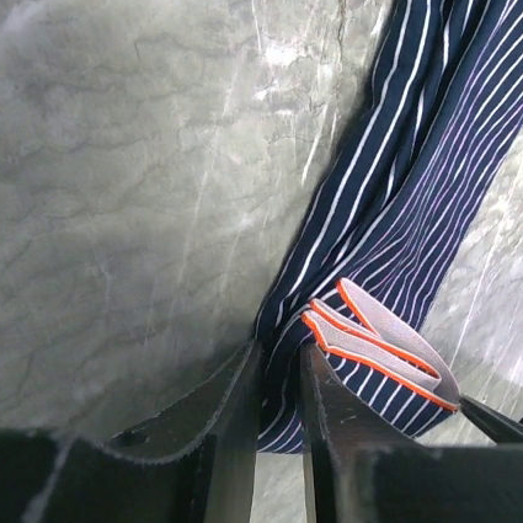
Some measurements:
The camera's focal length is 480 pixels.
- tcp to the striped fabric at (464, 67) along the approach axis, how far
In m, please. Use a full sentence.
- Counting only the direction the gripper points, the striped fabric at (464, 67) is ahead of the jaw tips by 0.086 m.
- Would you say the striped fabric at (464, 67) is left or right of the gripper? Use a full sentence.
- Aligning the TCP with the striped fabric at (464, 67) requires a shift to the right.
